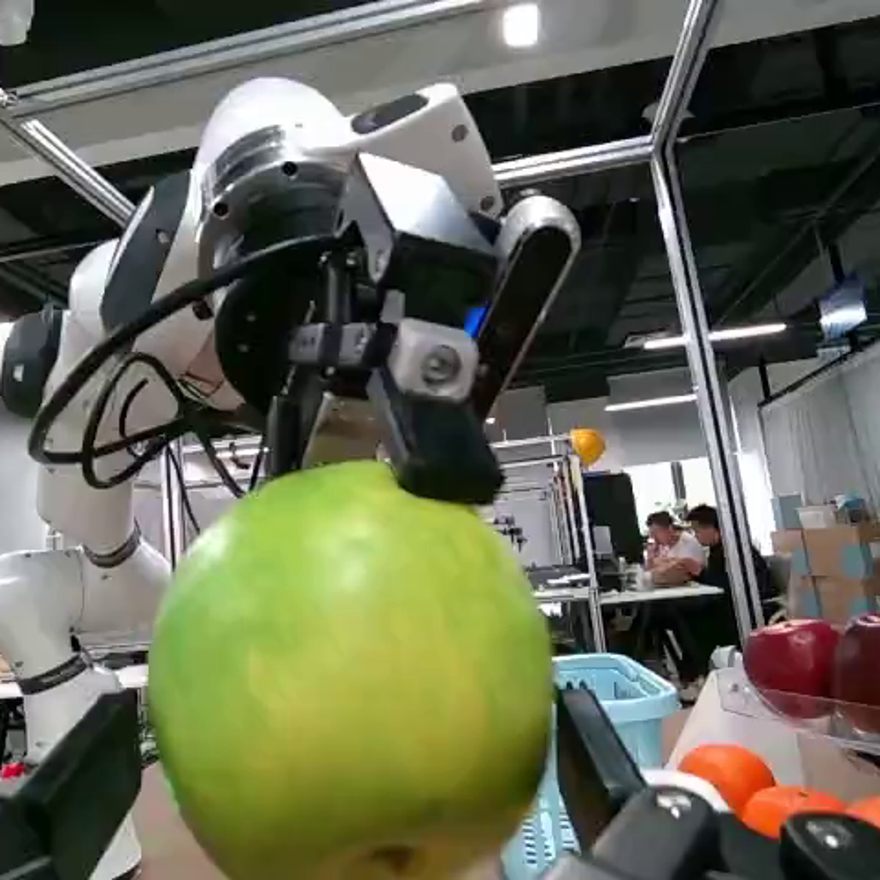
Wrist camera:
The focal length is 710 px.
Input: Which horizontal direction in the camera image points from the apple near <791, 651> toward the fruit near <351, 668>: left or right?
Output: Left.
Input: Suppose the fruit near <351, 668> stays put and the apple near <791, 651> is blown away from it. Would the apple near <791, 651> drift to the right in the photo?
Output: Yes.
Input: With +z pointing forward from the camera, does the apple near <791, 651> have the lesser z coordinate compared with the fruit near <351, 668>?
Output: No.
Input: Suppose a depth sensor's output is colored so far things are bright and near things are dark. Which of the fruit near <351, 668> or the apple near <791, 651> shows up brighter?
Output: The apple.
